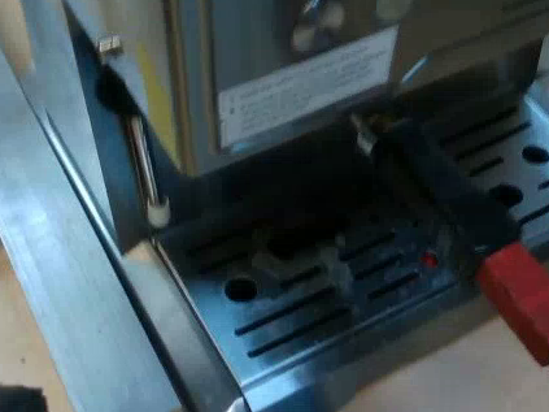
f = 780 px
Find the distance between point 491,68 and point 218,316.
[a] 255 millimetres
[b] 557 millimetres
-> [a] 255 millimetres
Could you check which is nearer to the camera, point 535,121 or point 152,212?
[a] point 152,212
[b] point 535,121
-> [a] point 152,212
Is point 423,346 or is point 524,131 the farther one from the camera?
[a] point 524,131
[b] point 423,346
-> [a] point 524,131
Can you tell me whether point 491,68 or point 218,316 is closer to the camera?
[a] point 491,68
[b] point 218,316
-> [b] point 218,316
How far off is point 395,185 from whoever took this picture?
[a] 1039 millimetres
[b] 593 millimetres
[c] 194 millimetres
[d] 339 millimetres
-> [d] 339 millimetres
